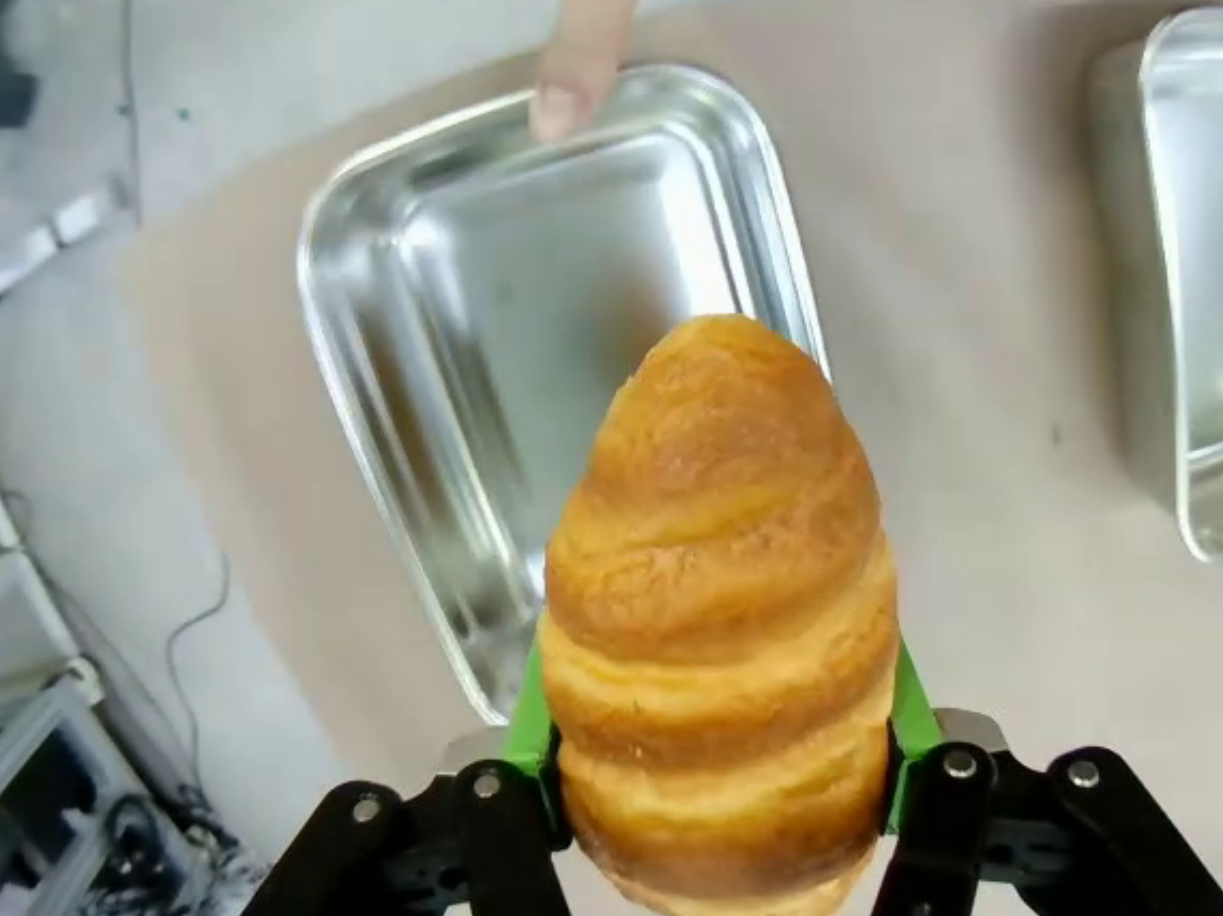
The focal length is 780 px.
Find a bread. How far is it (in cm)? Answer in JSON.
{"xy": [717, 627], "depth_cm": 9.8}
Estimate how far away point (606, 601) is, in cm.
10.1
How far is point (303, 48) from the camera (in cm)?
97.5
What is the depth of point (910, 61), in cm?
21.8
